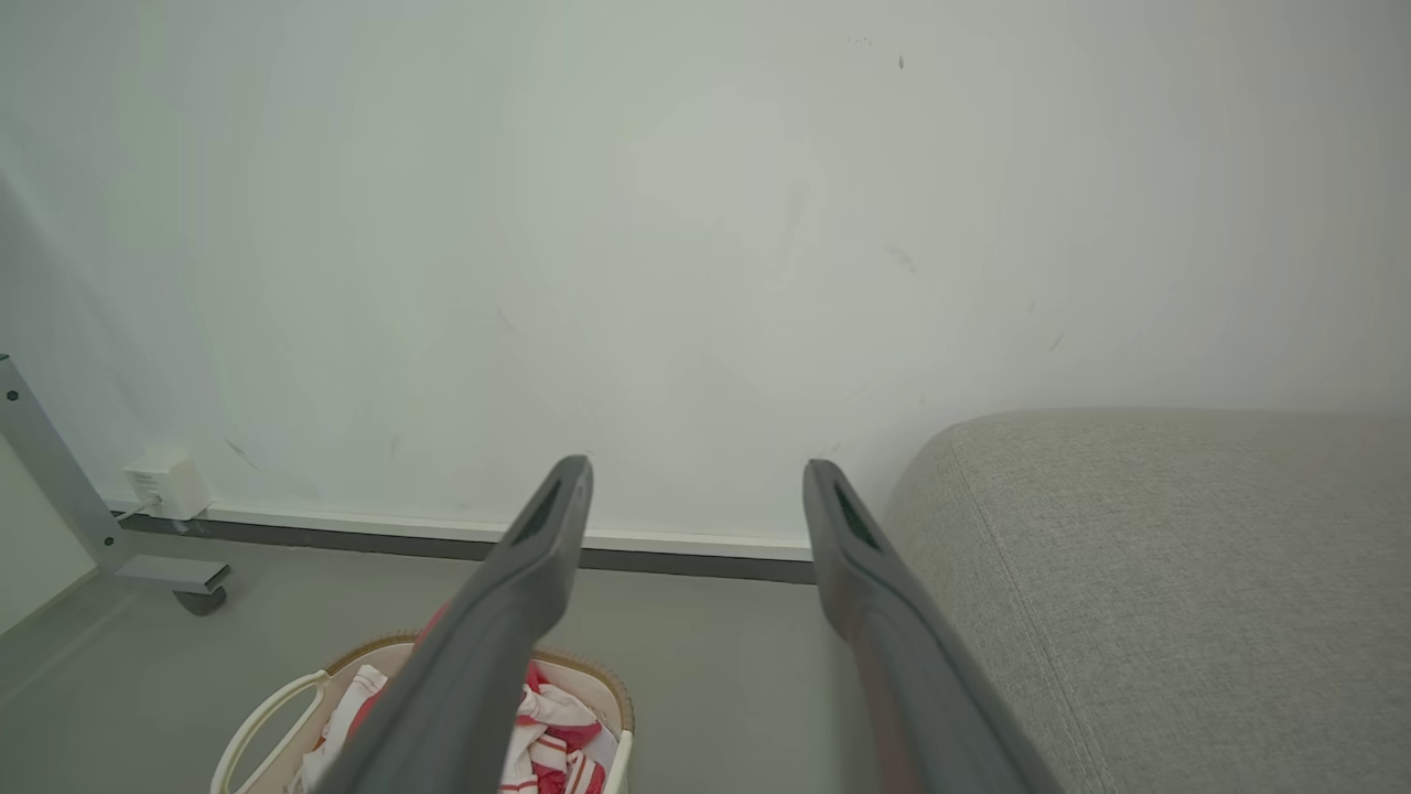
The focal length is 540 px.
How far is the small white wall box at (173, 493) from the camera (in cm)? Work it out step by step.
True span ≈ 11.7 cm
Edge pixels: (149, 451), (187, 518)
Apparent span = √((187 - 149)² + (518 - 451)²) = 77 px
Distance from the camera = focal length · true span / apparent span = 540 · 11.7 / 77 = 82.1 cm
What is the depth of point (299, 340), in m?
0.66
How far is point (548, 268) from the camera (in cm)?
57.2
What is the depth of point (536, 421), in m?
0.67
